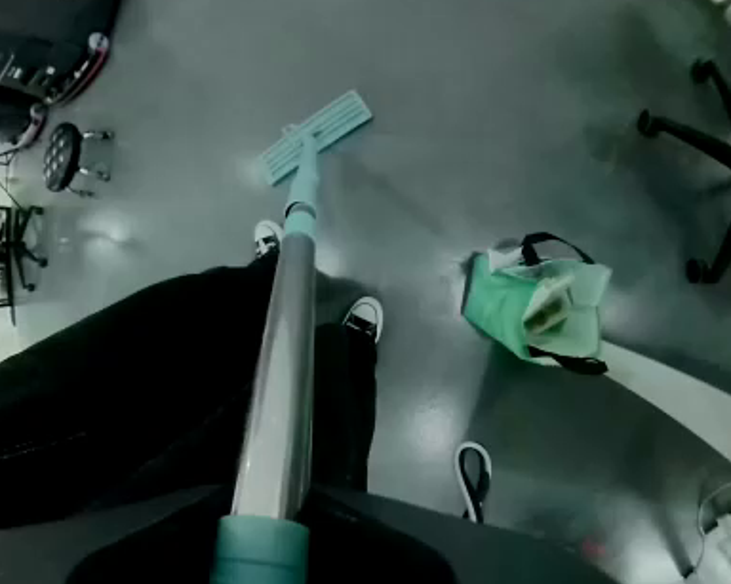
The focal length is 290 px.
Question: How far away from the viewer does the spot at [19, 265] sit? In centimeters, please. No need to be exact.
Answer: around 118 centimetres

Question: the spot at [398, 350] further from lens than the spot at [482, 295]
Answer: yep

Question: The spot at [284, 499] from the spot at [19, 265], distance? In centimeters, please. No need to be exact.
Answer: around 277 centimetres

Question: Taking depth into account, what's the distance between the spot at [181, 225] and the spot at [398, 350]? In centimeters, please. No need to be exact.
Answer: around 89 centimetres

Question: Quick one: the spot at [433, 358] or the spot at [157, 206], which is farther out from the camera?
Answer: the spot at [157, 206]

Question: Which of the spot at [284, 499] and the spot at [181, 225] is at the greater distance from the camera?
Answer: the spot at [181, 225]

